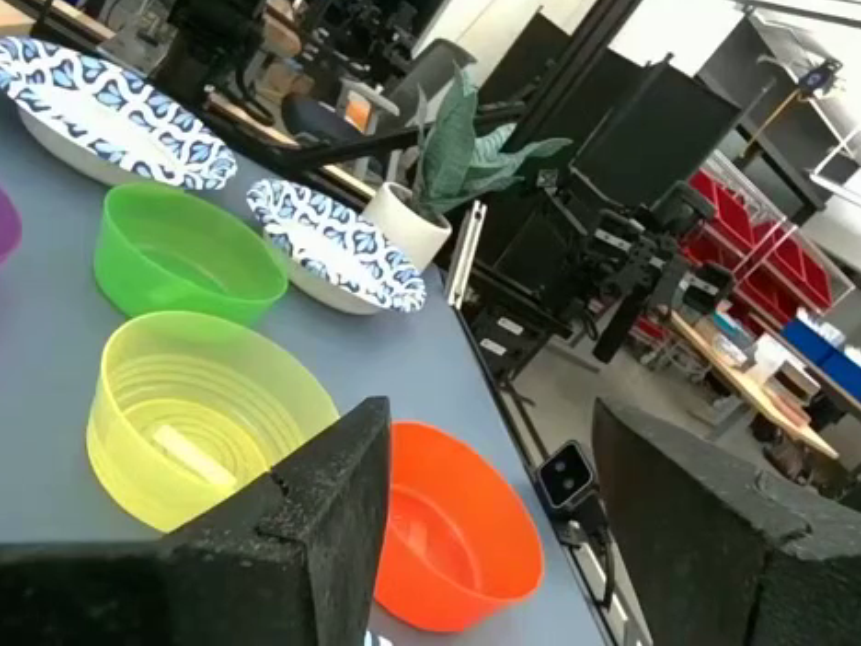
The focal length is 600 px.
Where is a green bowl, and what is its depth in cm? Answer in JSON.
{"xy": [183, 258], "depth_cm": 41.5}
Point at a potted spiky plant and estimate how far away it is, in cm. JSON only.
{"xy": [464, 166], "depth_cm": 58.6}
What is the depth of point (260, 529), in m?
0.06
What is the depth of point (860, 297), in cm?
383.3
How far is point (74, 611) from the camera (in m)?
0.04
